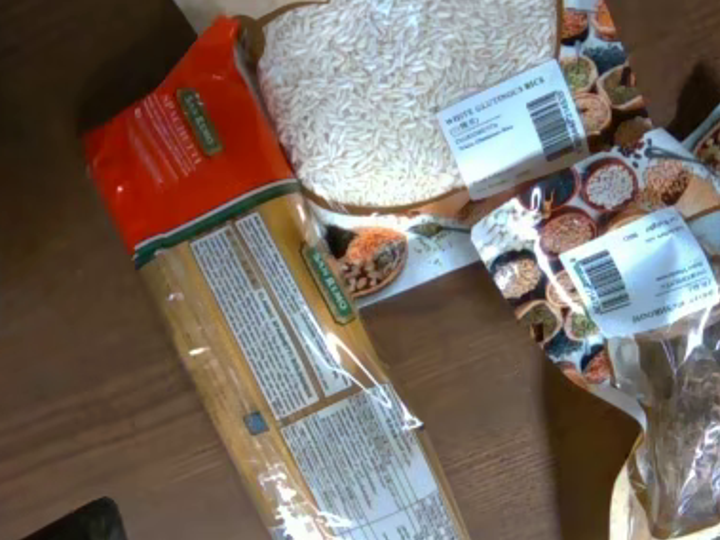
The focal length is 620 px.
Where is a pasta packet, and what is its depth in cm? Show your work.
Location: (306, 404)
Edge pixels: (205, 408), (368, 333)
Size in the image = √((368 − 205)² + (408 − 333)²) = 179 px
Actual size ≈ 7.2 cm
Distance = focal length × actual size ÷ size in the image = 620 × 7.2 ÷ 179 = 24.9 cm
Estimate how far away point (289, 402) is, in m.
0.236
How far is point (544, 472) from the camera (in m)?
0.281
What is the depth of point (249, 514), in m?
0.289
